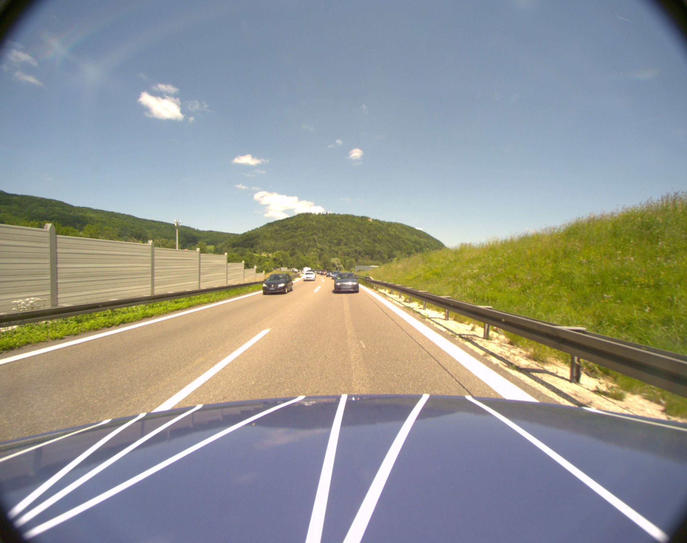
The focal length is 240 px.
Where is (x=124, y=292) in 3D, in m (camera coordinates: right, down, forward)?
(-9.48, 0.79, 10.35)

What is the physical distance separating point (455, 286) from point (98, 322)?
49.3 ft

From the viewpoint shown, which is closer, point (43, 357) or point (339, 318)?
point (43, 357)

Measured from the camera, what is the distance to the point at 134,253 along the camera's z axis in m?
10.8

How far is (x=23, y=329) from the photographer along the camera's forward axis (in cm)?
553

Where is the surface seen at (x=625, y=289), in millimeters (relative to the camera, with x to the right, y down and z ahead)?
(7032, 391, 6037)

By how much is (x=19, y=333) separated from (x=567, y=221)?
20.1m

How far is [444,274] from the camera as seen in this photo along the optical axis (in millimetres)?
17768

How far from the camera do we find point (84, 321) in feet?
23.0

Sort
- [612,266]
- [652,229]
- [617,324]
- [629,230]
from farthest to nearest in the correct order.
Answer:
[629,230], [652,229], [612,266], [617,324]

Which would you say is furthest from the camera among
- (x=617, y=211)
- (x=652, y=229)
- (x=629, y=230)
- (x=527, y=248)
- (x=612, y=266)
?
(x=527, y=248)

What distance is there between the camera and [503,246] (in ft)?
51.6

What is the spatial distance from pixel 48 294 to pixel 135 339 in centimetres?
434

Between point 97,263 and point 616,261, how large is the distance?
57.9ft

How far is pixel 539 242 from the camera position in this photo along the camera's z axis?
11913 millimetres

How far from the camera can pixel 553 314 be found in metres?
6.41

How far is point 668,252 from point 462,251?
15.9 m

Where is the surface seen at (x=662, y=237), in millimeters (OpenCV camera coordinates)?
(9127, -1059, 6938)

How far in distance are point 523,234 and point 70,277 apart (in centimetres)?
2291

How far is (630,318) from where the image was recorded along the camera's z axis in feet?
16.7

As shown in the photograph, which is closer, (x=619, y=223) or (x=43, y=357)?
(x=43, y=357)

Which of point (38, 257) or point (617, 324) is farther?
point (38, 257)

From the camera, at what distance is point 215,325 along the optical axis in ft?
25.7
